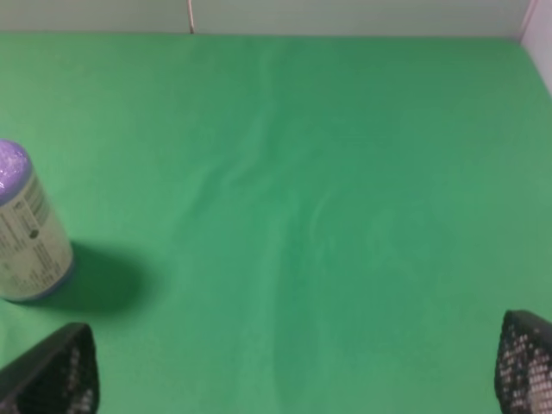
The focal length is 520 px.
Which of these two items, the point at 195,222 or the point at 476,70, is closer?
the point at 195,222

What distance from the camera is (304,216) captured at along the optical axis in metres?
0.461

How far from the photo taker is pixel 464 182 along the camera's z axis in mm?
499

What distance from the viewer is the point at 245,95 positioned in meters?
0.570

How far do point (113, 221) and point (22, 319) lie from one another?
0.105 meters

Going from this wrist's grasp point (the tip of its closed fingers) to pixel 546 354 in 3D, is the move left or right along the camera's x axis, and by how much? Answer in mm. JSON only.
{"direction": "right", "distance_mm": 49}

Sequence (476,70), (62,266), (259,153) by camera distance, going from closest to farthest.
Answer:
(62,266), (259,153), (476,70)

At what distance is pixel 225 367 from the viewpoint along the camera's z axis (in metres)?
0.366

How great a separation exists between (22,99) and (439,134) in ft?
1.430

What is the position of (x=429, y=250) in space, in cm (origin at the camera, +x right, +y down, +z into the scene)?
(13.2, 3.4, 44.4)

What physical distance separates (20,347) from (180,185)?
0.608 feet

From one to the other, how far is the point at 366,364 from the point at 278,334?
0.066m

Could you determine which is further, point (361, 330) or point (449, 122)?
point (449, 122)

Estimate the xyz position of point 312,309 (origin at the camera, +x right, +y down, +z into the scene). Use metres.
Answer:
(0.030, 0.076, 0.400)

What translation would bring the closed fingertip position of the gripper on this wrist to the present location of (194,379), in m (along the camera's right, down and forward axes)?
(-0.059, 0.085, 0.240)

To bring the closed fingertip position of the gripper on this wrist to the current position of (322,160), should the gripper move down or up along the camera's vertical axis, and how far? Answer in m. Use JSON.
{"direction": "up", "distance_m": 0.080}

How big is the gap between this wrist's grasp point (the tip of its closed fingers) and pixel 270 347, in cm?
26.7

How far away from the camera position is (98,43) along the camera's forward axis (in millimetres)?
619

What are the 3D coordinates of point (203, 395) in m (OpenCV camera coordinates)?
(-0.047, 0.125, 0.353)

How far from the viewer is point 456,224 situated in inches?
18.27

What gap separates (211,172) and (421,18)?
34.8 cm

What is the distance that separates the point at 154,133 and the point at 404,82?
0.290 m

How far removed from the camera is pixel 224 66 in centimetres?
60.3

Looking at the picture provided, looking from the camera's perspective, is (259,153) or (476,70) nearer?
(259,153)

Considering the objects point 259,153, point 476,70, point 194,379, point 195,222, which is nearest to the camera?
point 194,379

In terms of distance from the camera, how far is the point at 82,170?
48.4 cm

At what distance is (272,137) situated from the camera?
1.728 feet
